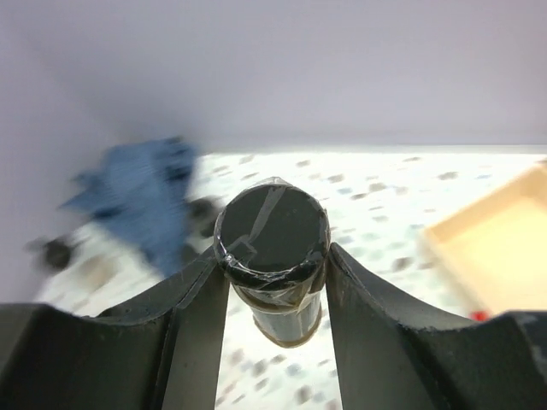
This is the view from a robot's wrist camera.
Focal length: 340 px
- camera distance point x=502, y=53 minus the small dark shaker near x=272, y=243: 29.8 cm
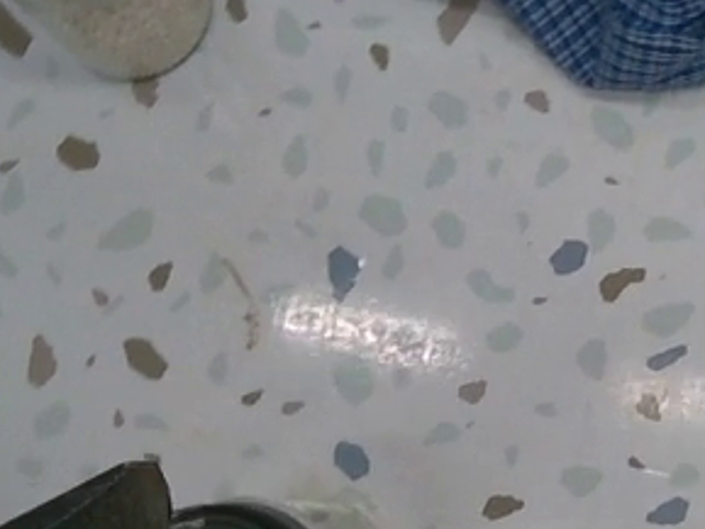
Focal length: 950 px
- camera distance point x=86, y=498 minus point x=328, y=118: -27.0 cm
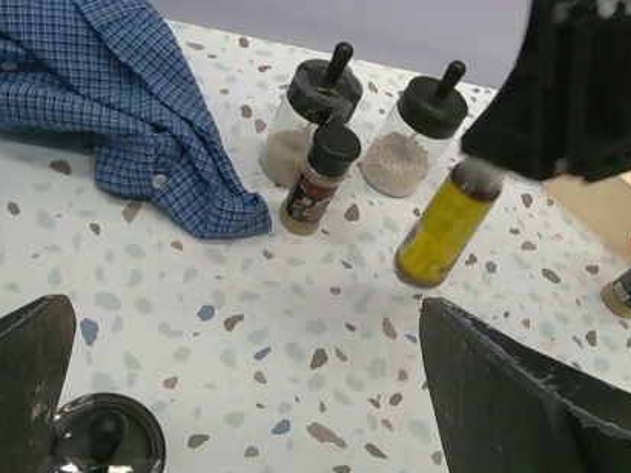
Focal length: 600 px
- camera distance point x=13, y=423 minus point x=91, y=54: -38.8 cm
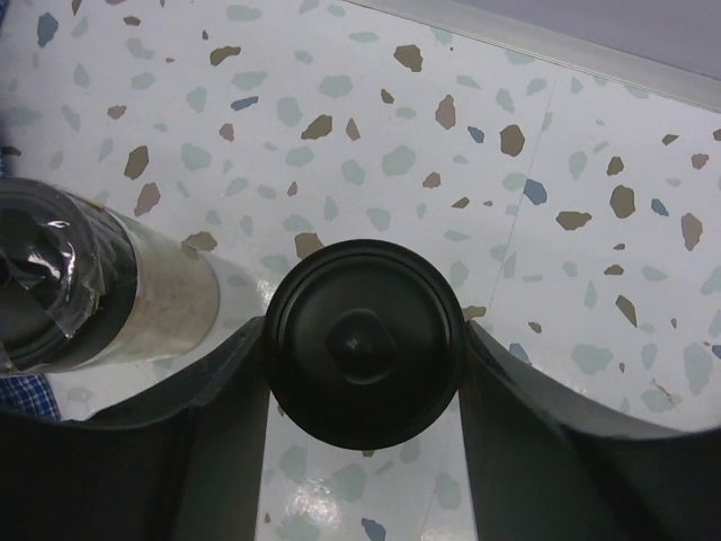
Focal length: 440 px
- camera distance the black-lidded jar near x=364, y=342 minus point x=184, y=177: -13.0 cm
